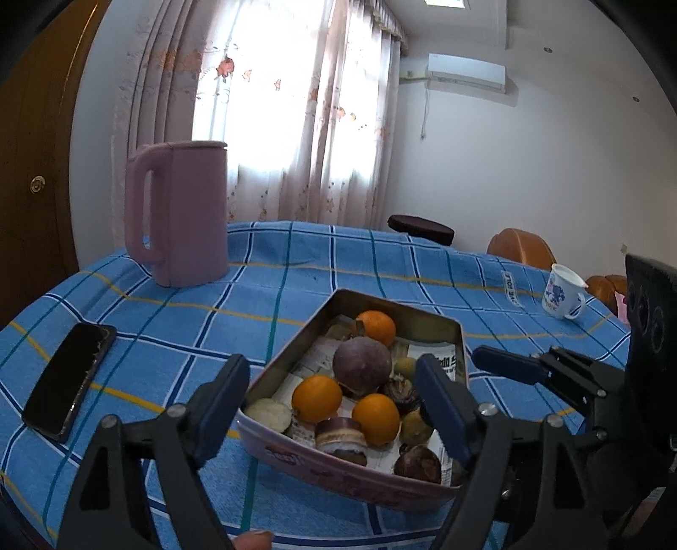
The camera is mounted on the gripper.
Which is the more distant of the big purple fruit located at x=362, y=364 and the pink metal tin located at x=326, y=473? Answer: the big purple fruit
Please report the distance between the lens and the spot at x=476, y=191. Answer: 211.2 centimetres
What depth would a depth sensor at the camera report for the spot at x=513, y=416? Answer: 18.9 centimetres
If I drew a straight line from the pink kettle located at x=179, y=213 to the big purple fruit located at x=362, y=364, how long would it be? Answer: 30.3 centimetres
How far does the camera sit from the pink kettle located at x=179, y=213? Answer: 30.1 centimetres
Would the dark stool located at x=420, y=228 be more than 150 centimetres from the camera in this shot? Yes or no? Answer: yes
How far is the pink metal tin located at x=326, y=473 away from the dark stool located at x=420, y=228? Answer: 213.1 centimetres
